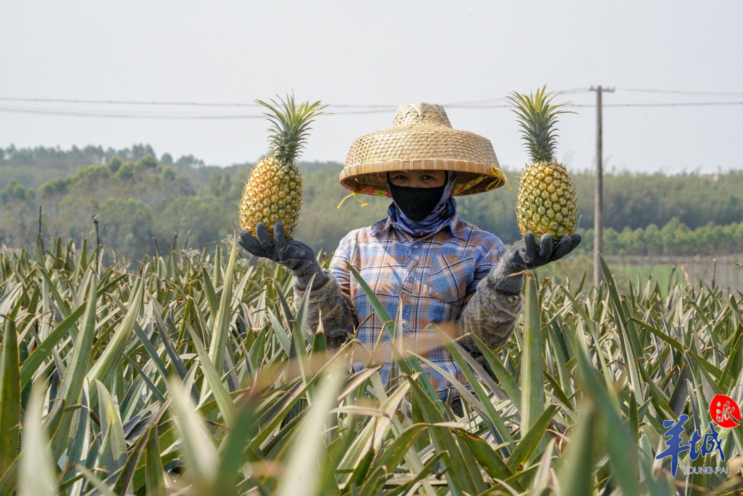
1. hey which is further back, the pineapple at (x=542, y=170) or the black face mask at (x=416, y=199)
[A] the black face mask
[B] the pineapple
[A] the black face mask
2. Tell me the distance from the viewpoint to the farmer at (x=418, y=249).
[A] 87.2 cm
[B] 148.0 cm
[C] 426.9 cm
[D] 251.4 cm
[D] 251.4 cm
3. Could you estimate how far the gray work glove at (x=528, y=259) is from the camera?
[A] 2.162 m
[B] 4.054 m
[A] 2.162 m
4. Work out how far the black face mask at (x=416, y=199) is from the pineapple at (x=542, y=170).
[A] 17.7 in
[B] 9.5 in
[A] 17.7 in
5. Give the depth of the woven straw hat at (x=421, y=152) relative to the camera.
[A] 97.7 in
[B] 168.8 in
[A] 97.7 in
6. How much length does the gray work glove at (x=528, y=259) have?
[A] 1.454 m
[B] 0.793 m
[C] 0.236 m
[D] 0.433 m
[C] 0.236 m
